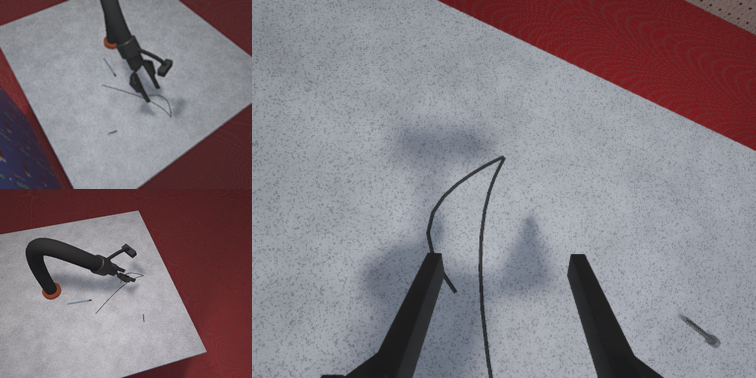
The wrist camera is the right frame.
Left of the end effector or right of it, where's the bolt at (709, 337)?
From what I can see, right.
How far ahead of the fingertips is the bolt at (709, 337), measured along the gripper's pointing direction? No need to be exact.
3 cm ahead.
